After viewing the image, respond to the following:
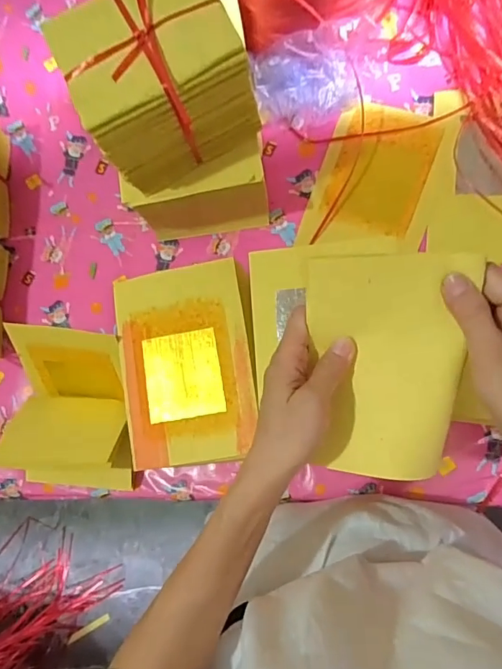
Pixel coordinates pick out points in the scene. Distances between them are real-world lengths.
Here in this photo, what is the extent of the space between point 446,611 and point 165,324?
42.4 centimetres

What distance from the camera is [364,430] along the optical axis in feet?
1.107

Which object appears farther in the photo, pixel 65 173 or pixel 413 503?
pixel 65 173

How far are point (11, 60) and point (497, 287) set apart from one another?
0.806 metres

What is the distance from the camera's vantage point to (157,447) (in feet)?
1.783

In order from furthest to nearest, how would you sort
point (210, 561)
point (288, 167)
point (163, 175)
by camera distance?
point (288, 167) → point (163, 175) → point (210, 561)

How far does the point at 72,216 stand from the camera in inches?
28.63

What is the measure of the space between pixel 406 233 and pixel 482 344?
36.9 cm

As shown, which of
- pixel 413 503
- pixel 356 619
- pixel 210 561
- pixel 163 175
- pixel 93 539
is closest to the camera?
pixel 356 619

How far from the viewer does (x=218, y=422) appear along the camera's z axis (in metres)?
0.542

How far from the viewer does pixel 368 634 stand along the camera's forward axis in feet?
0.845

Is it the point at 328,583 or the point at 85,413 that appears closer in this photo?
the point at 328,583

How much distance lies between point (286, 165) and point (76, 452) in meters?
0.496

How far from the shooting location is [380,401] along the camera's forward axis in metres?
0.338

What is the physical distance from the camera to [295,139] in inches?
27.00

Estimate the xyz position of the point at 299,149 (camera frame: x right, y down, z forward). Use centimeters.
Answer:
(6.8, -24.9, 68.2)

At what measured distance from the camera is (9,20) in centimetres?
79.6

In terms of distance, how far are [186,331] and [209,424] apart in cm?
11.5

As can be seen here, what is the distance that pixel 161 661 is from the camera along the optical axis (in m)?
0.307

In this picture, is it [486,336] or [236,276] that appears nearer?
[486,336]

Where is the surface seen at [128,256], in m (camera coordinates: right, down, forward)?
(-0.173, -0.107, 0.698)

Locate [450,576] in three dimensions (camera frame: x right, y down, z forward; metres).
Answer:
(0.131, 0.158, 0.284)

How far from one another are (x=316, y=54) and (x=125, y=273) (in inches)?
14.93
